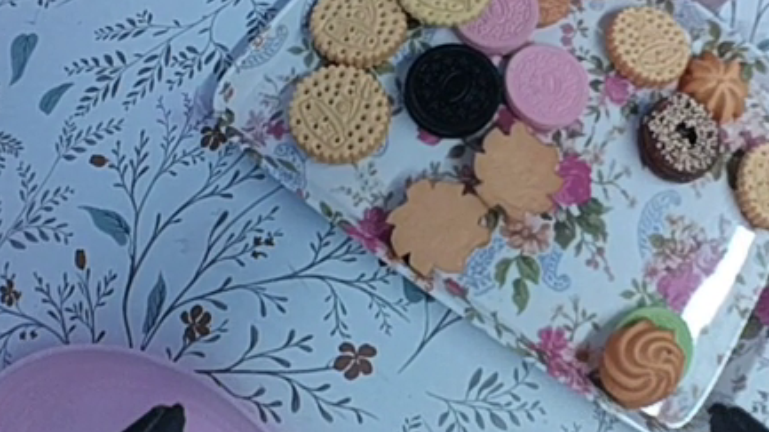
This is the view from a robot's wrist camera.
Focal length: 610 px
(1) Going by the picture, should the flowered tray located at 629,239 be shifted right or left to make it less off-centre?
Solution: Left
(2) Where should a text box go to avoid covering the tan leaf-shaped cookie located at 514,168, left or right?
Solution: Left
